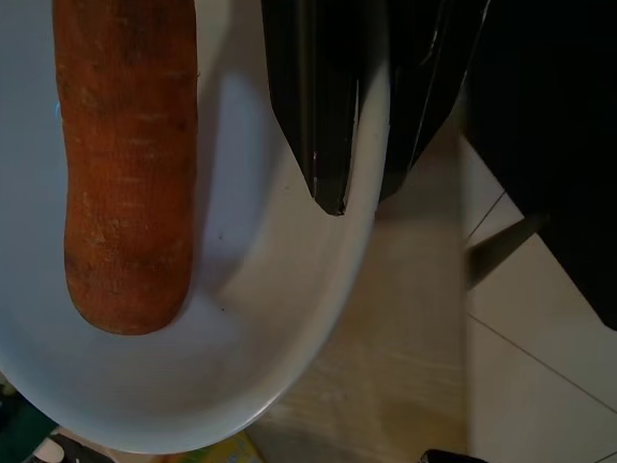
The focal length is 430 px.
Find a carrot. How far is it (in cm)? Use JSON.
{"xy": [129, 159], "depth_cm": 9.8}
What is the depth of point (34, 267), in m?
0.132
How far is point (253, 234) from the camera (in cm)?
12.8
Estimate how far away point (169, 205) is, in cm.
10.6
